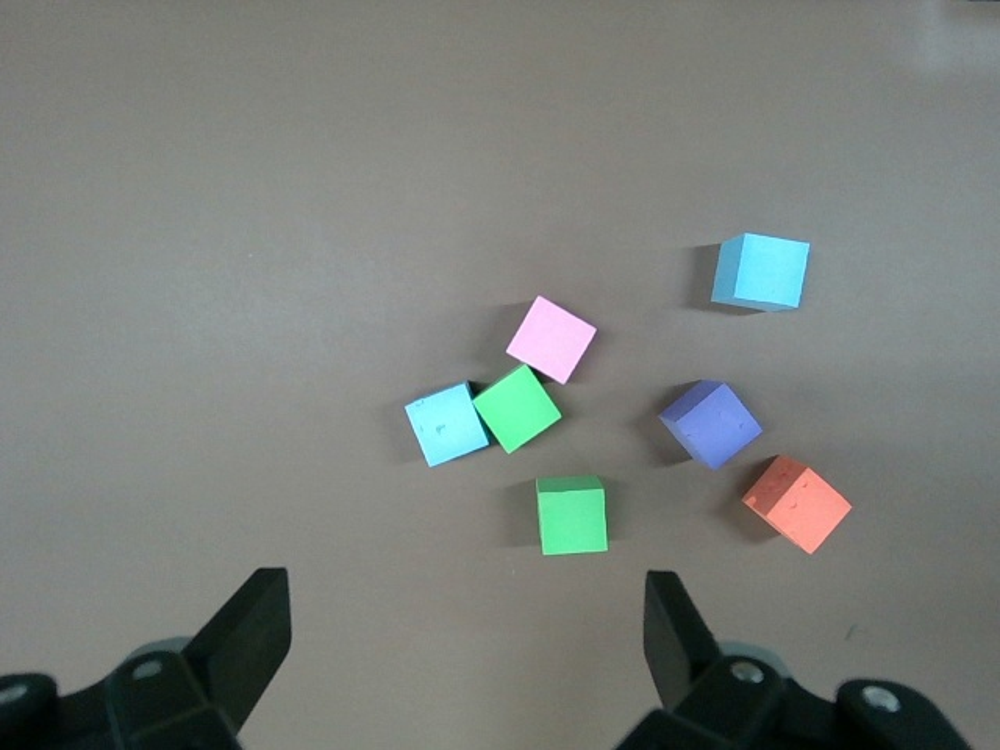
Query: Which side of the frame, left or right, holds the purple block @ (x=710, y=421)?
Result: right
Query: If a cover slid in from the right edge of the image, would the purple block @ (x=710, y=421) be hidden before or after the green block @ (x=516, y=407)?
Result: before
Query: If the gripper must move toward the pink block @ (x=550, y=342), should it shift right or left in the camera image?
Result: right
